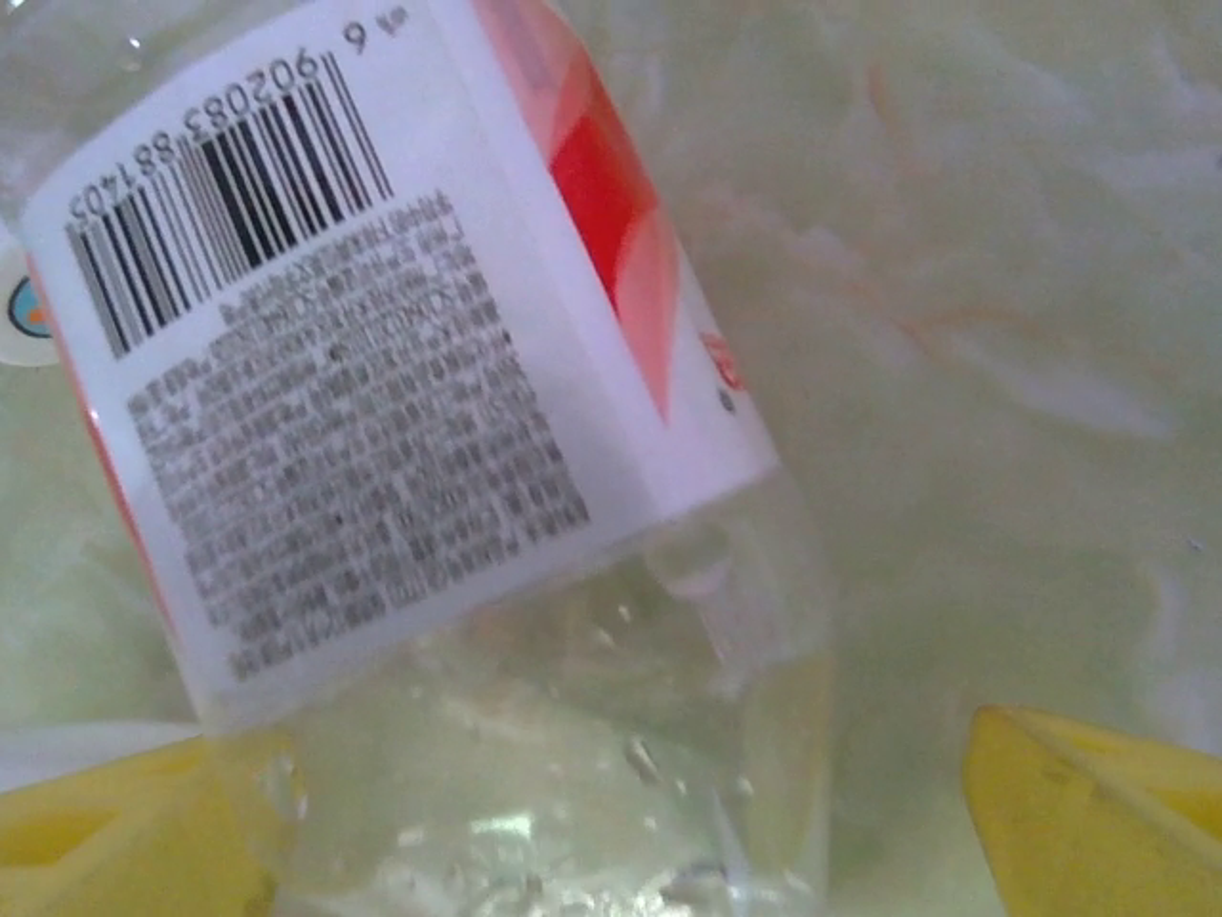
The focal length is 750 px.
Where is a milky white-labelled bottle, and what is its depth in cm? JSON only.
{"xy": [464, 511], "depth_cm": 5.4}
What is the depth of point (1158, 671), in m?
0.099
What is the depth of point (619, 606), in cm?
11.1
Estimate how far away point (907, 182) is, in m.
0.106
